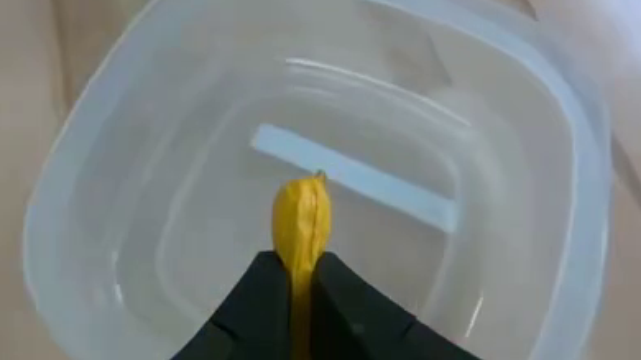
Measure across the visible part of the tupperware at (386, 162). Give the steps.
Actual span: about 21.3 cm
Endpoints: (46, 164), (610, 162)
Apparent span = sqrt((610 - 46)^2 + (164 - 162)^2) = 564 px
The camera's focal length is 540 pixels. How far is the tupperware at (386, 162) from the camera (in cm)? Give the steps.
Distance from the camera = focal length * actual span / apparent span = 540 * 21.3 / 564 = 20.4 cm
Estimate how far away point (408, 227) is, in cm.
20.4
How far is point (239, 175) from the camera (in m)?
0.216
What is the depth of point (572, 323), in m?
0.189
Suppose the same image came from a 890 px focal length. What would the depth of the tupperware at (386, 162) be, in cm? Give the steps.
Distance from the camera = focal length * actual span / apparent span = 890 * 21.3 / 564 = 33.6 cm
